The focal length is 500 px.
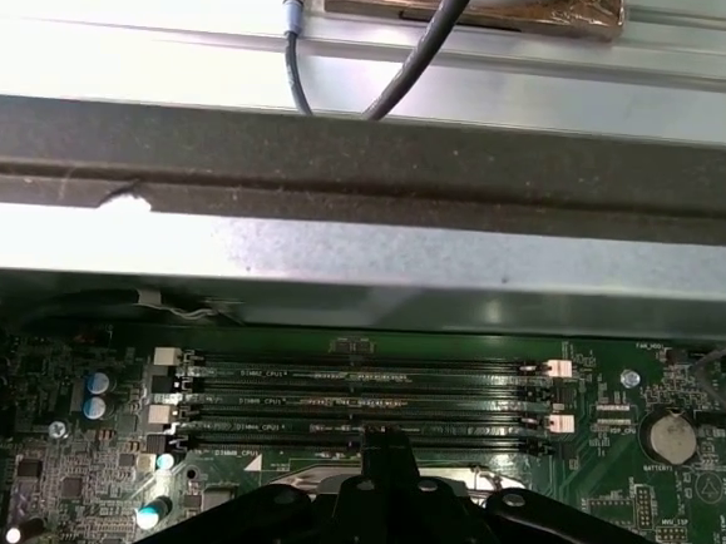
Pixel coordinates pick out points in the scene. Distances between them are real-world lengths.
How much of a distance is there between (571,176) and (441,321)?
125 mm

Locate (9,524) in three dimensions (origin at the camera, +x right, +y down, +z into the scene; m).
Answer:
(-0.130, 0.093, 0.177)

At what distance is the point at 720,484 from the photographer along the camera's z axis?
0.683ft

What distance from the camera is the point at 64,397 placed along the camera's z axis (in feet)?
0.617

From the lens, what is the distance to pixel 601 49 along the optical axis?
0.894 ft

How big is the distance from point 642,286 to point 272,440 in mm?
163

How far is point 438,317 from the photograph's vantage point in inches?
6.77

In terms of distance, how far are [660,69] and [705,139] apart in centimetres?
4.6

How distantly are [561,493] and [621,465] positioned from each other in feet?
0.095

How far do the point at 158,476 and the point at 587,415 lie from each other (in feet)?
0.576

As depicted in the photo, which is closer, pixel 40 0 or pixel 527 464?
pixel 527 464

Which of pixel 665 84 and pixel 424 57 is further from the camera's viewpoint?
pixel 665 84

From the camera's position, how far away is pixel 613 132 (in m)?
0.262

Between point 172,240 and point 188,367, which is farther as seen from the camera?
point 188,367

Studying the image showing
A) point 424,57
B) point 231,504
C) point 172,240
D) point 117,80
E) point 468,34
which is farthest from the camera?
point 468,34

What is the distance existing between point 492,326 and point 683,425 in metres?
0.093

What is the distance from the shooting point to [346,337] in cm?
20.3

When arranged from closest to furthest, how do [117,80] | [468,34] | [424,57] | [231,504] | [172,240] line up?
[172,240] → [231,504] → [424,57] → [117,80] → [468,34]

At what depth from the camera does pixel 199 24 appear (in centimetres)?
25.1

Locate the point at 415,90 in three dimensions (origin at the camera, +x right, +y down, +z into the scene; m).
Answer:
(0.027, -0.093, 0.257)

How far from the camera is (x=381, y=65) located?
25.7cm

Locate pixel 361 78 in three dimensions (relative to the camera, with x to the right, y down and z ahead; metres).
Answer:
(-0.001, -0.099, 0.255)

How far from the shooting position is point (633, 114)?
0.266m
